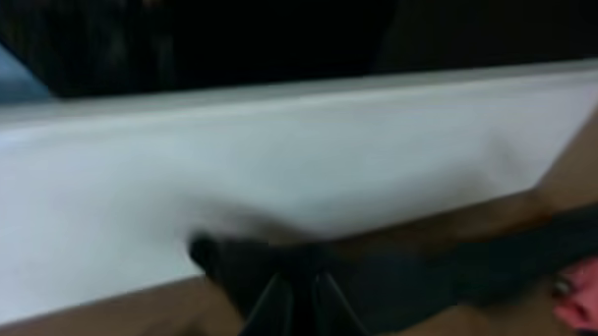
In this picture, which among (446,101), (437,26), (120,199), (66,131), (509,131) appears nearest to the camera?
(66,131)

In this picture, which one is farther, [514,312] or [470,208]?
[470,208]

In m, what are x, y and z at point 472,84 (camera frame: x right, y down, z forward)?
(0.322, -0.156, 0.586)

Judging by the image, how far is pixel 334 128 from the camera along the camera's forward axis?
0.532 m

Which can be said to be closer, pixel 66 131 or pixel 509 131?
pixel 66 131

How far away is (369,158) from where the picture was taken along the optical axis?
0.609 m

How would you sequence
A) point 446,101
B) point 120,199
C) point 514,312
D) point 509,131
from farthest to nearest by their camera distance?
point 509,131 → point 514,312 → point 446,101 → point 120,199

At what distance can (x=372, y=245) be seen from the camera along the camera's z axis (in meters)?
0.747

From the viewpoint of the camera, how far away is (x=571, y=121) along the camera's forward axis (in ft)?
2.575

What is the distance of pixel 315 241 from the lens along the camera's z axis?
2.376ft

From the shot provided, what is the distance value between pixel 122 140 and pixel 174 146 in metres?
0.065

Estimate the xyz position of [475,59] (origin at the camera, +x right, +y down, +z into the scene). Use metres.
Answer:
(0.339, -0.209, 0.607)

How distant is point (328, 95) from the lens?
497 millimetres

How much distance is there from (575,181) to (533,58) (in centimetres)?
40.8

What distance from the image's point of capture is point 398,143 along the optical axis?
61.2 cm

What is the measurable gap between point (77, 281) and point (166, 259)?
0.478ft

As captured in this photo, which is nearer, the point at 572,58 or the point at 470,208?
the point at 572,58

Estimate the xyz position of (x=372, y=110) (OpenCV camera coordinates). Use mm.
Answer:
(123, -97, 537)

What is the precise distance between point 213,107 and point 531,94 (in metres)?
0.650

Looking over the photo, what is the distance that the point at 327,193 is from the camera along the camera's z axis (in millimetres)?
629

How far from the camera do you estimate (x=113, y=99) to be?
1.382 feet

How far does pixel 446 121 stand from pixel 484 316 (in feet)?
1.322

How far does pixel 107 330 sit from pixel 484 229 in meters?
0.864
